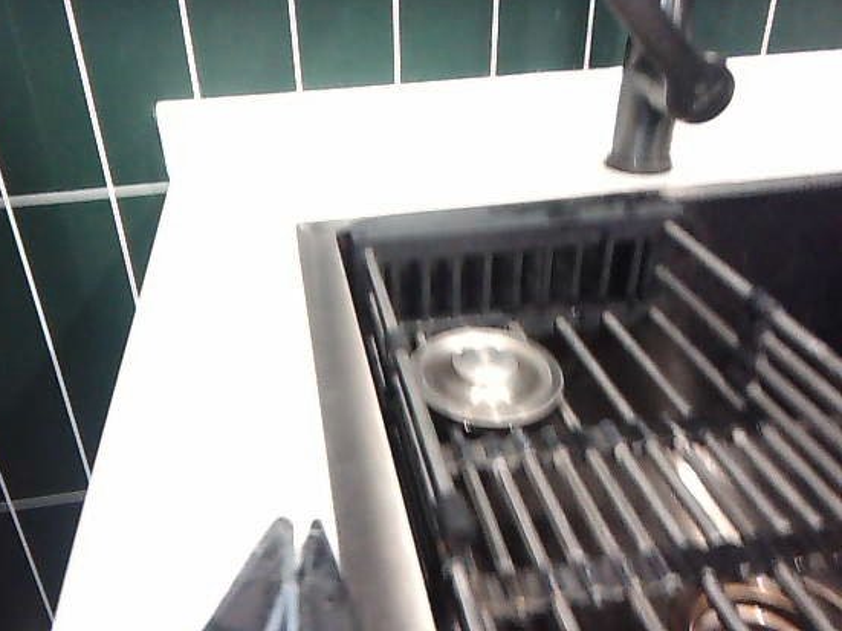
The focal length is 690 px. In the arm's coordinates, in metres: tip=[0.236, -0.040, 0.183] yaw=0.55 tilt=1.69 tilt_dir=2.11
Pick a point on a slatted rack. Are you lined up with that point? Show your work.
Slatted rack: at (598, 463)
Where the gripper would land if lowered straight down: below the picture
Error right in the picture ~ 0.113 m
Error up in the picture ~ 0.210 m
Picture right, in the arm's axes = (cos(yaw), sin(yaw)) = (cos(0.55), sin(0.55)) = (0.853, 0.523)
Picture up, in the arm's axes = (-sin(yaw), cos(yaw)) = (-0.523, 0.853)
Move = error right * picture right + error up * picture up = 0.113 * (0.853, 0.523) + 0.210 * (-0.523, 0.853) = (-0.013, 0.238) m
Goal = tip + move = (0.236, -0.040) + (-0.013, 0.238) = (0.223, 0.198) m
Length of the move = sqrt((-0.013)**2 + 0.238**2) = 0.238 m
Lined up (within 0.02 m)? 0.238 >= 0.02, so no
